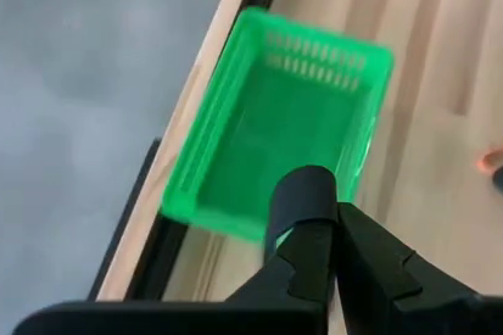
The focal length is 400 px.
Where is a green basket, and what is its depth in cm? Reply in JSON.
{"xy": [289, 110], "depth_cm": 31.0}
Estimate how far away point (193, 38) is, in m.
1.256
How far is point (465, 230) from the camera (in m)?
0.287
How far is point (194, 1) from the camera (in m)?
1.292
